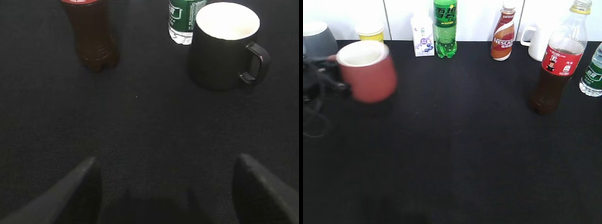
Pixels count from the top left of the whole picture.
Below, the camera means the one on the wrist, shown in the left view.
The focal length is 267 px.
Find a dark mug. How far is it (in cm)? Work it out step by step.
Pixel: (221, 46)
Edges: (192, 40), (269, 56)
Span in pixels = √((269 − 192)² + (56 − 40)²) = 79 px
True span ≈ 10.2 cm
Distance = focal length × true span / span in pixels = 267 × 10.2 / 79 = 34.5 cm
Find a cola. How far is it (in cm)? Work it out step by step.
Pixel: (94, 32)
Edges: (74, 37), (111, 26)
Span in pixels = √((111 − 74)² + (37 − 26)²) = 39 px
True span ≈ 5.2 cm
Distance = focal length × true span / span in pixels = 267 × 5.2 / 39 = 35.6 cm
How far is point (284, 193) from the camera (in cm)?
8.6
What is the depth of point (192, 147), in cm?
33.0
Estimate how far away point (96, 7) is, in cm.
32.2
